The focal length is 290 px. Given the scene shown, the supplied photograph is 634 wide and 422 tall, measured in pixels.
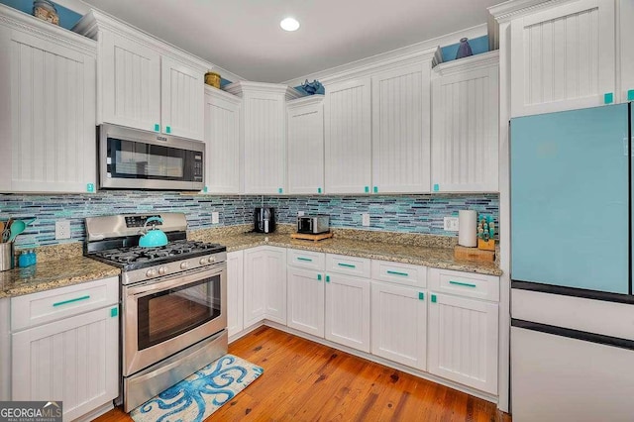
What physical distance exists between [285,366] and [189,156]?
199cm

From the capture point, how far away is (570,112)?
1552 millimetres

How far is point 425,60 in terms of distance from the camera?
237 centimetres

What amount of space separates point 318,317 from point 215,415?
1123mm

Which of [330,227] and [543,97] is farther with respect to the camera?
[330,227]

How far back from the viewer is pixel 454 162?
90.0 inches

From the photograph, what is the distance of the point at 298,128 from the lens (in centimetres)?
314

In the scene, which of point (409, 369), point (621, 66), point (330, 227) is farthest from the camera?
point (330, 227)

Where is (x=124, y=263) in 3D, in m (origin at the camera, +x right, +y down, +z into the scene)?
(-1.24, 0.34, 1.85)

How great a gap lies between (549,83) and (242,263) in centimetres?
265

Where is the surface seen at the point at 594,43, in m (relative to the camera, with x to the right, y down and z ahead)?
(1.50, -0.91, 1.55)

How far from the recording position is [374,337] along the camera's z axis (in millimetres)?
2367

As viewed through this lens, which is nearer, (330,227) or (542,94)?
(542,94)

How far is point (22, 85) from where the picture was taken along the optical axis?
1.70m

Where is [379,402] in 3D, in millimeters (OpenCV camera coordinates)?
(428, 1303, 1951)

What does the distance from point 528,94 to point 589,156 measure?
49 cm

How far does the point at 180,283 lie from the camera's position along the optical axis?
2129 mm

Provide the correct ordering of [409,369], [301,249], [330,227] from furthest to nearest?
1. [330,227]
2. [301,249]
3. [409,369]

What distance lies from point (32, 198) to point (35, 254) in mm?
381

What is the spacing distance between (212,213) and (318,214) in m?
1.20

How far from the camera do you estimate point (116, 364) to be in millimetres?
1828

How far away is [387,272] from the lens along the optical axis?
229cm

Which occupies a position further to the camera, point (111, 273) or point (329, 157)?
point (329, 157)
